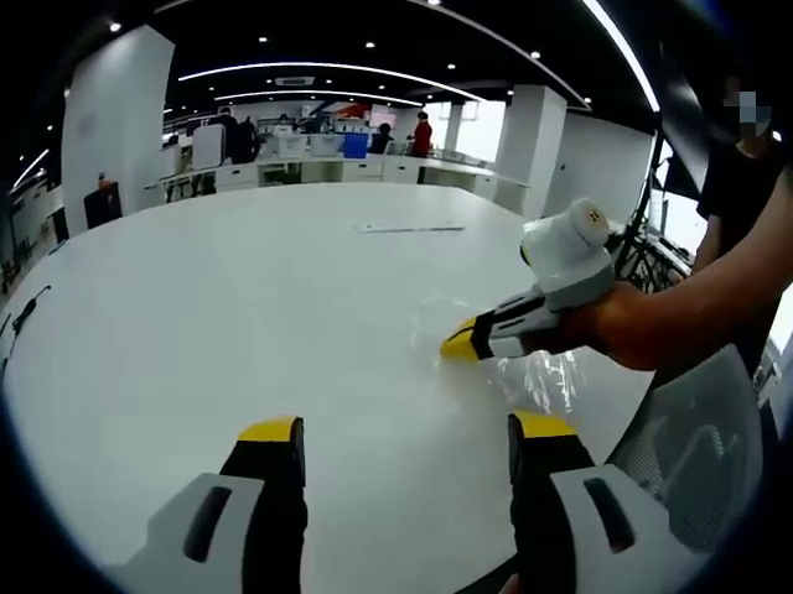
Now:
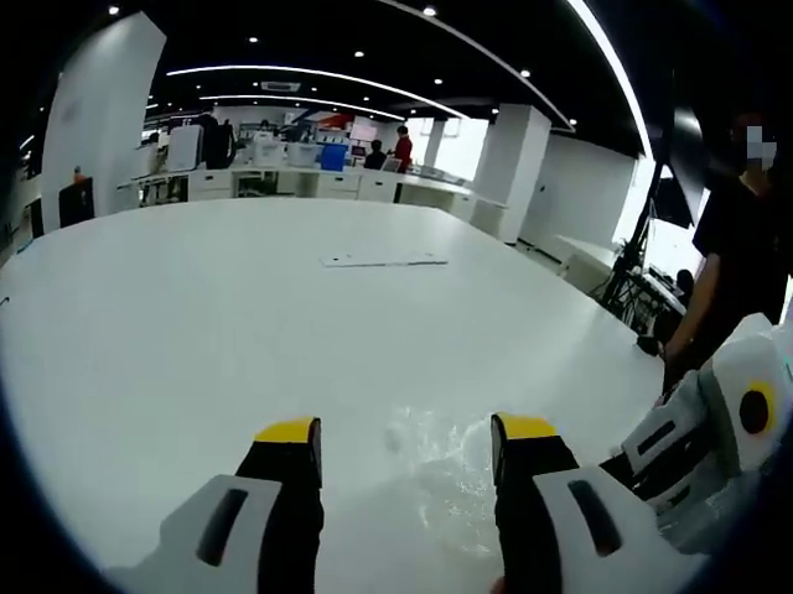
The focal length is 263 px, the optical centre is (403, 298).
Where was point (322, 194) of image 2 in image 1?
[347, 180]
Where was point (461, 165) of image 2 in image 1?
[481, 147]
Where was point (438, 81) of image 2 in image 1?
[450, 66]
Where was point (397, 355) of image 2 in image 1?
[419, 289]
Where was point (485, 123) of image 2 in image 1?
[501, 104]
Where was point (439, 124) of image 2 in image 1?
[457, 108]
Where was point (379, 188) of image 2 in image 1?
[402, 172]
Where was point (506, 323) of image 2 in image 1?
[512, 273]
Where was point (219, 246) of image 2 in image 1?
[266, 223]
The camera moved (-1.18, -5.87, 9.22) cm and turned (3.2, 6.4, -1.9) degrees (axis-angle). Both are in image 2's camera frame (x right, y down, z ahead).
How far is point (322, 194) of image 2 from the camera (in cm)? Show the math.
Match in image 1: (347, 180)
Lens distortion: too large to triangulate
Estimated depth ≈ 225.5 cm
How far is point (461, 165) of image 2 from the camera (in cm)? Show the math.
Match in image 1: (481, 147)
Lens distortion: too large to triangulate
Estimated depth ≈ 521.3 cm
